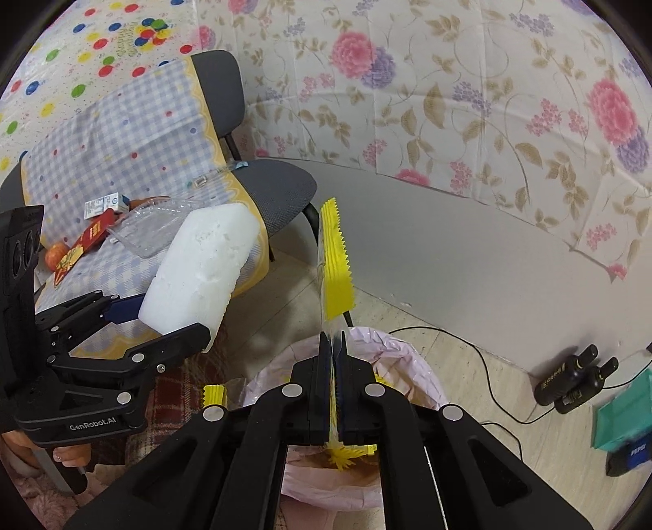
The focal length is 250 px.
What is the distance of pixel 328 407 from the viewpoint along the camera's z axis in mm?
69

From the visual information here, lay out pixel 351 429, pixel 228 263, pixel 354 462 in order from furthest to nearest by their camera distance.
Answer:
pixel 354 462 → pixel 228 263 → pixel 351 429

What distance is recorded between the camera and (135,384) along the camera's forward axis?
8.0 cm

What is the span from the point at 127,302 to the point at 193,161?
505 millimetres

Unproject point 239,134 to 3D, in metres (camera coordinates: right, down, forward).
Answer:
(-0.312, -0.499, 0.732)

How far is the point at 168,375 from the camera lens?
280 mm

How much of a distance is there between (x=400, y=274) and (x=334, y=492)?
0.55 metres

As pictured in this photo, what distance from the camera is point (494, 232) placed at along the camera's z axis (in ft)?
1.36

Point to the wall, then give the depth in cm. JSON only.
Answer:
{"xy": [448, 228], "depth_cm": 48.5}

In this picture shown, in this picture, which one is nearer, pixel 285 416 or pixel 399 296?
pixel 285 416

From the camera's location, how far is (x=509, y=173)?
1.070 feet

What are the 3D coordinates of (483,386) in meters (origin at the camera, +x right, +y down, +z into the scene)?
(0.419, 0.293, 0.540)

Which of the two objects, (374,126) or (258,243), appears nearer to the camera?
(258,243)

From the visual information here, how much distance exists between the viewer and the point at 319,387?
0.08m

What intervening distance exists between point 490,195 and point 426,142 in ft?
0.51

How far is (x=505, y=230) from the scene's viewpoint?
15.47 inches

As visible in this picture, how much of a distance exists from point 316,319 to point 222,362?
0.36 meters

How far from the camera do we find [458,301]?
0.58 m

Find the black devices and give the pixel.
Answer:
[571, 385]
